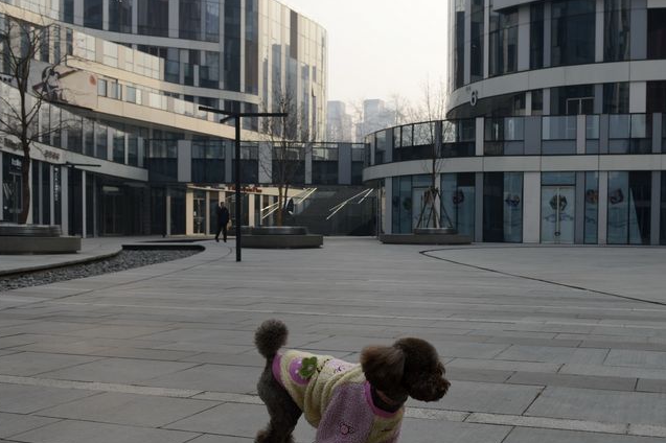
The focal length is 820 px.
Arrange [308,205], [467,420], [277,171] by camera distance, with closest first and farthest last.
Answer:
1. [467,420]
2. [277,171]
3. [308,205]

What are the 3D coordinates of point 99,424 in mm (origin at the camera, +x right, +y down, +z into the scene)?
(-1522, 1329, 5380)

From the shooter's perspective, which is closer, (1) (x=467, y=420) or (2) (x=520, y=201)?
(1) (x=467, y=420)

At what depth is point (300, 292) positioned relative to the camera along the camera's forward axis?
48.6 ft

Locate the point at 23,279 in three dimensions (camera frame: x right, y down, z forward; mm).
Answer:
(-6853, 1287, 18306)

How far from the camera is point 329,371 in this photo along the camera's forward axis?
385 cm

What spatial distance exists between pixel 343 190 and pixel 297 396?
57.6 metres

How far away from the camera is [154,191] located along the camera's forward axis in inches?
2351

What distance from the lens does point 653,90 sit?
135 feet

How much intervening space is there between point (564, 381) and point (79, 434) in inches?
151

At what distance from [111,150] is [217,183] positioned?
23.7 ft

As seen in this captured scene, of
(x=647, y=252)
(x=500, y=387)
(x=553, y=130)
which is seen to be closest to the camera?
(x=500, y=387)

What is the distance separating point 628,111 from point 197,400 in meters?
39.4

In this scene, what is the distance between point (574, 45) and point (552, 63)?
1415 mm

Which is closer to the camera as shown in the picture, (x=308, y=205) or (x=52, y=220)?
(x=52, y=220)

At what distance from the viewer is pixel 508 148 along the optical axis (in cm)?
4167

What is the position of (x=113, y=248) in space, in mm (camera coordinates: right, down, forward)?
(-7846, 954, 29462)

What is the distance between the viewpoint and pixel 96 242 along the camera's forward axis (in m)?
38.3

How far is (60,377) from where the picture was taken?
22.9 feet

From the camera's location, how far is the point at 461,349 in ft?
27.6

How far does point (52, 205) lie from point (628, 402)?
42.1 m

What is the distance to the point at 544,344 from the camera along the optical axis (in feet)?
28.8

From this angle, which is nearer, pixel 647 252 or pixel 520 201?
pixel 647 252
